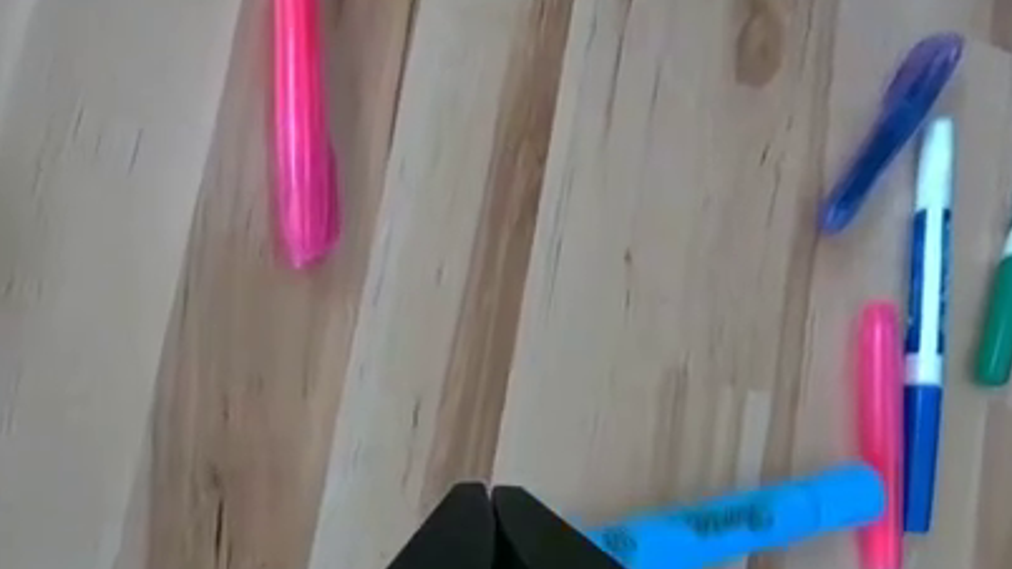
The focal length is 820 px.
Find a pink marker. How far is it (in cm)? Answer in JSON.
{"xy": [882, 321], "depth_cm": 26.0}
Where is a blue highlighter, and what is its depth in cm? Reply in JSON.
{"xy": [668, 545], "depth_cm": 21.8}
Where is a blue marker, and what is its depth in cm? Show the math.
Position in the image: (932, 220)
Opposite edges: (915, 532), (936, 122)
Size in the image = √((936 − 915)² + (532 − 122)²) = 411 px
Real size ≈ 13.5 cm
Distance from the camera = focal length × real size / size in the image = 820 × 13.5 / 411 = 26.9 cm
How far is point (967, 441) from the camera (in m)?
0.277
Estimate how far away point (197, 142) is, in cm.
19.4
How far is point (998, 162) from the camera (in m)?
0.288
